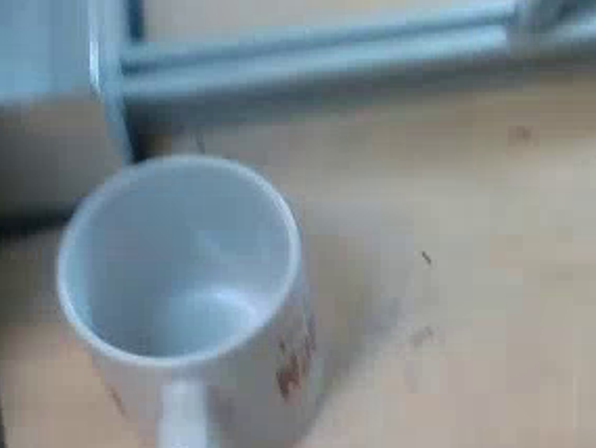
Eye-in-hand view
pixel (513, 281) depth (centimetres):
52.0
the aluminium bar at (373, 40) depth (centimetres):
55.4
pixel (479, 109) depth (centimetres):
56.5
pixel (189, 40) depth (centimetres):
56.2
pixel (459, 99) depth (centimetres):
56.9
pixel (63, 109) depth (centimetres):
50.4
